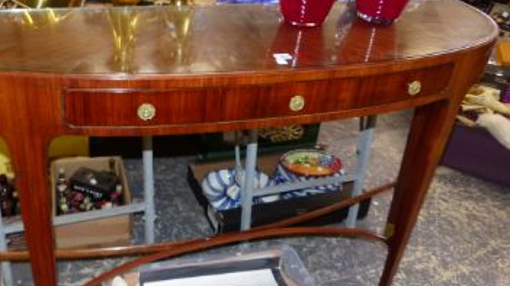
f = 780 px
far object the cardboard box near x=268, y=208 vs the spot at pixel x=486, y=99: The spot at pixel x=486, y=99
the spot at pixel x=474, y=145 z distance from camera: 313 centimetres
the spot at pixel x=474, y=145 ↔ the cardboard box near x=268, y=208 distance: 102 centimetres
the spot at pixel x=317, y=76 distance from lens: 166 centimetres
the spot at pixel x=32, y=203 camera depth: 172 centimetres
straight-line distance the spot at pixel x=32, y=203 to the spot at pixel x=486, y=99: 207 centimetres
